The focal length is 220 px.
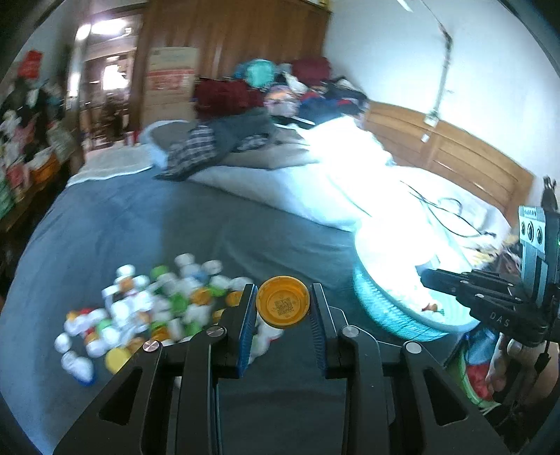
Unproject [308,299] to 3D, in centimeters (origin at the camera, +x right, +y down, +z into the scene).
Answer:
(1.5, 3.3, 11.0)

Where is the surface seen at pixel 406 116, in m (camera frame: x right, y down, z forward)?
(0.927, -0.881, 1.193)

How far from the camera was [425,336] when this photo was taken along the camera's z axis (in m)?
0.276

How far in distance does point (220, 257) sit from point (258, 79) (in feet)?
5.649

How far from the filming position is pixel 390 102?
128.7 centimetres

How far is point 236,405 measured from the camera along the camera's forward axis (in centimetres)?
19.9

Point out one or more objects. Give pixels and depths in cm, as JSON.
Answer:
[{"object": "yellow cap", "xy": [282, 301], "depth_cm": 11.5}, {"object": "grey bed cover", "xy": [140, 223], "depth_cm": 45.9}]

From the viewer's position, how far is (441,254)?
19.98 inches

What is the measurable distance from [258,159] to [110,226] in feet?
1.902

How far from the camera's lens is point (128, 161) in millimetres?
753

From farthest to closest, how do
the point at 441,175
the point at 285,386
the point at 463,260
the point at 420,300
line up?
1. the point at 441,175
2. the point at 463,260
3. the point at 420,300
4. the point at 285,386

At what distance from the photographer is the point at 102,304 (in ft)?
0.850

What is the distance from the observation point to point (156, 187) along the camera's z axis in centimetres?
63.5

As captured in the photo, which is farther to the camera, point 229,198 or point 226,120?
point 226,120

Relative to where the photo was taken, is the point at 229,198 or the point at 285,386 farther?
the point at 229,198

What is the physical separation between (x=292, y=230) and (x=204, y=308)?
347 millimetres

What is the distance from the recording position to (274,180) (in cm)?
71.2

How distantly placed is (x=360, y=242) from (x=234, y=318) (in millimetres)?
352
